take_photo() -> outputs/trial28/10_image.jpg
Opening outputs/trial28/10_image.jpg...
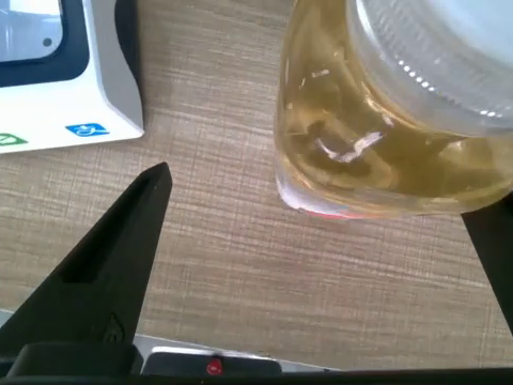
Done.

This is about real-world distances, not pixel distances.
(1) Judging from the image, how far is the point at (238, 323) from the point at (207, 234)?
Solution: About 5.6 cm.
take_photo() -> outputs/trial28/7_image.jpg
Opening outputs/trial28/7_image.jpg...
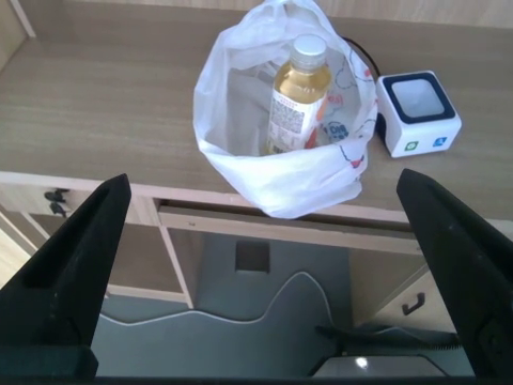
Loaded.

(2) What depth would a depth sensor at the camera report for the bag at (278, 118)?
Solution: The bag at (278, 118) sits about 45.8 cm away.
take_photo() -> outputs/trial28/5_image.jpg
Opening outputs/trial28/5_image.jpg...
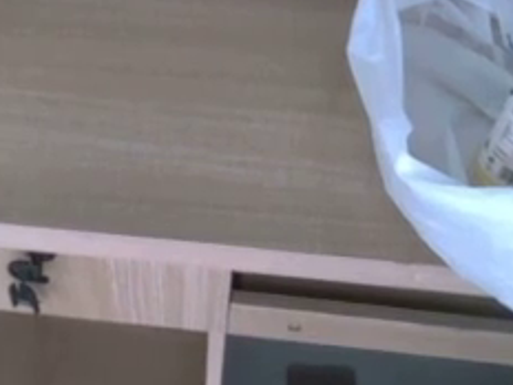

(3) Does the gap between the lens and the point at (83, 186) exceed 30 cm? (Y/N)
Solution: Y
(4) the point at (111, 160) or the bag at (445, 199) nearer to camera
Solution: The bag at (445, 199), I think.
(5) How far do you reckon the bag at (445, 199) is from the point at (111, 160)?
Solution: They're about 23.6 cm apart.
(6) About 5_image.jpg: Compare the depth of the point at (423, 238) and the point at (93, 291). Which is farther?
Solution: The point at (93, 291) is the farther one.
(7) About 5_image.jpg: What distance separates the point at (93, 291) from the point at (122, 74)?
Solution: Straight line: 17.4 cm.
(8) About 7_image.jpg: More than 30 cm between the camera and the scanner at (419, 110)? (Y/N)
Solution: Y
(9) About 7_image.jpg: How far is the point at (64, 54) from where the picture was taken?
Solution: Approximately 63.7 cm.
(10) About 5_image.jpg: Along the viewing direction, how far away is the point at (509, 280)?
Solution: 44.0 cm from the camera.
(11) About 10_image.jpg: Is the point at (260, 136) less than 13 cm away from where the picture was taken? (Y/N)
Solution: N
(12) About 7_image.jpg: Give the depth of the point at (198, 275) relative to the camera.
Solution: Approximately 110.0 cm.
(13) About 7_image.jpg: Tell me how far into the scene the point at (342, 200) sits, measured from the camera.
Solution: It's about 47.3 cm away.
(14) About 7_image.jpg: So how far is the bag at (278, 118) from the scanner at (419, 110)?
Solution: 21.4 cm or so.
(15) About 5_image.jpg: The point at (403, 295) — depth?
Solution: Around 59.5 cm.
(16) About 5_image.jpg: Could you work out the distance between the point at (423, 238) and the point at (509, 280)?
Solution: It's about 5.9 cm.
